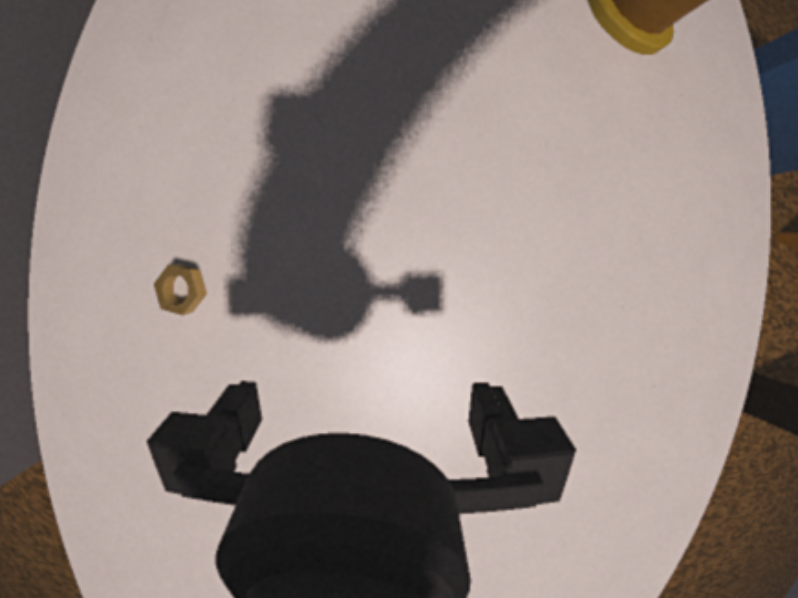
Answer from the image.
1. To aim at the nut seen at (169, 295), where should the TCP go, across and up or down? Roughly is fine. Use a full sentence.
The alignment correction needed for the nut seen at (169, 295) in the tool frame is 15cm left and 2cm up.
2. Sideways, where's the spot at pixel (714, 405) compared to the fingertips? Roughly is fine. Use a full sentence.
The off-center distance of the spot at pixel (714, 405) from the gripper centerline is 34cm right.
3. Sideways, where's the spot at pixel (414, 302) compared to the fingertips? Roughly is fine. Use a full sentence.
Centering the tool tip on the spot at pixel (414, 302) calls for a sideways translation of 3cm right.
